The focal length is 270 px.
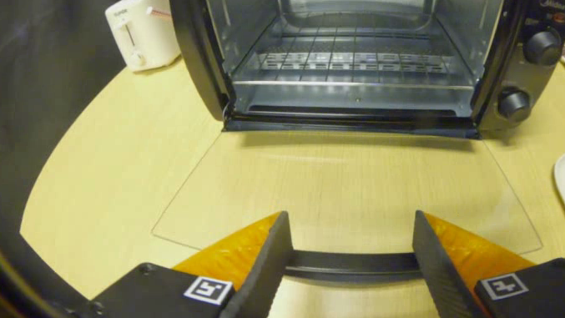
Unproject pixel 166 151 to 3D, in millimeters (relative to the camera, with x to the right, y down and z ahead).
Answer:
(-143, -5, 314)

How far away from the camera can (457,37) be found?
0.221 metres

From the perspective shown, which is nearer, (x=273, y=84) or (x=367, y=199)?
(x=367, y=199)

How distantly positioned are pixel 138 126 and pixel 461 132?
405 millimetres

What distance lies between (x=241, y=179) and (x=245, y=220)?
0.156 feet

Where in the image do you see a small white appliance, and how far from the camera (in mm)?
[142, 36], 370 mm

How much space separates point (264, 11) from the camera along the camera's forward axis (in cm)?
28.8

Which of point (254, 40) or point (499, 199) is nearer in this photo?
point (499, 199)

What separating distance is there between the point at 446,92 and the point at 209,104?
0.239m

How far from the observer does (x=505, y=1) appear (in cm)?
11.6

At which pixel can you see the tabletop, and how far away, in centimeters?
(131,173), 31.1 centimeters

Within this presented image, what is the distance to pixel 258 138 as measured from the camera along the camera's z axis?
29.0 centimetres

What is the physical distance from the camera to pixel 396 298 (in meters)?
0.170

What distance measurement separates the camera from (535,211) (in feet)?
0.542

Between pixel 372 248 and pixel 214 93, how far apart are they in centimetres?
20.8

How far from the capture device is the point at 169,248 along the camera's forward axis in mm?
242

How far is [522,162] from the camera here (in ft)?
0.645

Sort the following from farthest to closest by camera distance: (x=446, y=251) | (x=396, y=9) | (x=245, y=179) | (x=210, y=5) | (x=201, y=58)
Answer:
(x=396, y=9)
(x=245, y=179)
(x=201, y=58)
(x=210, y=5)
(x=446, y=251)

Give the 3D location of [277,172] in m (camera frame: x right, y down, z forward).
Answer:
(-0.005, 0.015, 0.260)

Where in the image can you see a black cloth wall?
(65, 13)
